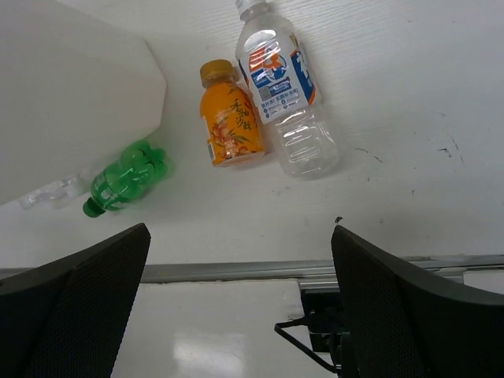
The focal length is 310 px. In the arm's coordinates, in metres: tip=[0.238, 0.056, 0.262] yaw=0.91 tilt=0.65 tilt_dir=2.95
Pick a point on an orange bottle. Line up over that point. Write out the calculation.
Orange bottle: pixel (228, 127)
Going straight down, the gripper lands at: (314, 146)
Gap right in the image ≈ -0.084 m
Gap up in the image ≈ 0.026 m
Image right, in the arm's axes = (cos(yaw), sin(yaw)) = (cos(0.91), sin(0.91)) = (0.614, 0.790)
Image up, in the arm's axes = (-sin(yaw), cos(yaw)) = (-0.790, 0.614)
Move = gap right × image right + gap up × image up = -0.084 × (0.614, 0.790) + 0.026 × (-0.790, 0.614) = (-0.072, -0.050) m
Target = tip + move = (0.238, 0.056) + (-0.072, -0.050) = (0.166, 0.006) m
Length of the move = √((-0.072)² + (-0.050)²) = 0.088 m
Lined up before moving (within 0.02 m)? 0.088 ≥ 0.02, so no
